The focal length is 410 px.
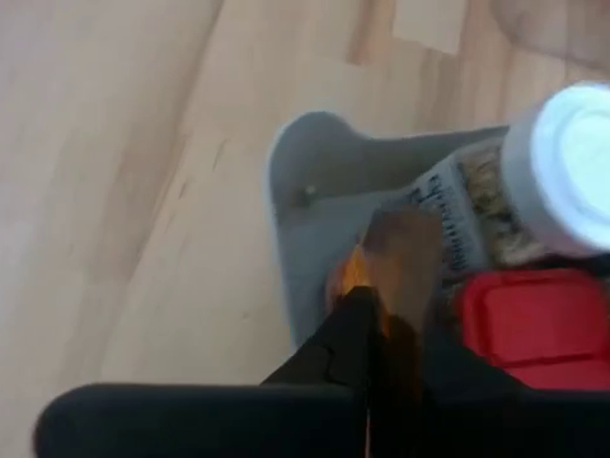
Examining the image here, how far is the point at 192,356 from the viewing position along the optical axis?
179 mm

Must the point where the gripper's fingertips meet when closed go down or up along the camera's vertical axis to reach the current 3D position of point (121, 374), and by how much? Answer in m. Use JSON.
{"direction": "down", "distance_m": 0.041}

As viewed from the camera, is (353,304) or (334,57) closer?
(353,304)

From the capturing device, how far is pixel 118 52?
20.6 centimetres

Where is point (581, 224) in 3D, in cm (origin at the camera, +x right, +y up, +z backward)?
(7.0, 0.1, -9.8)

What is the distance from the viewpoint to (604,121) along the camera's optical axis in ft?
0.330

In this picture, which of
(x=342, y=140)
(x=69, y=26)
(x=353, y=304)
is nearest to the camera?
(x=353, y=304)

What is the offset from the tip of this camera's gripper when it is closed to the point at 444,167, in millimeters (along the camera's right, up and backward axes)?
(28, 40, -28)

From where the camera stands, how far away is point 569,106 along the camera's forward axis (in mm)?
100

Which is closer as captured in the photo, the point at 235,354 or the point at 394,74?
the point at 235,354

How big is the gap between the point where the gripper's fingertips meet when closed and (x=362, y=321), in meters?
0.027

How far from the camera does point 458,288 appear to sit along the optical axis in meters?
0.120

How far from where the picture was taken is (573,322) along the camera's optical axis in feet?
0.375

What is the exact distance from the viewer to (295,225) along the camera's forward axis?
0.626 ft

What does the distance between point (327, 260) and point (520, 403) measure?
156 millimetres

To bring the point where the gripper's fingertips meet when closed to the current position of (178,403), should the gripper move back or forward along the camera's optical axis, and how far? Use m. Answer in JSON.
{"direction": "back", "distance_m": 0.073}

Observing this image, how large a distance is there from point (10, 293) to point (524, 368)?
19.3 cm

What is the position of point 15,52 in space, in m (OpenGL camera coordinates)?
(-0.132, 0.081, -0.200)

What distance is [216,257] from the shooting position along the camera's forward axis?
0.623 ft

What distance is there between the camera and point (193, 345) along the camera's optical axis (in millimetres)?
180

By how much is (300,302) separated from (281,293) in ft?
0.039

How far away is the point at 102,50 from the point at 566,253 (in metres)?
0.216

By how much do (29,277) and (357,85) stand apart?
0.580 ft

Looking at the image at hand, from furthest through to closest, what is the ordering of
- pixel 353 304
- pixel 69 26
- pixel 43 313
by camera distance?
pixel 69 26, pixel 43 313, pixel 353 304

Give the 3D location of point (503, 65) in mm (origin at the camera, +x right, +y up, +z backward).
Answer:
(119, 98, -236)

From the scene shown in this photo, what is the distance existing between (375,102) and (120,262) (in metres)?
0.148
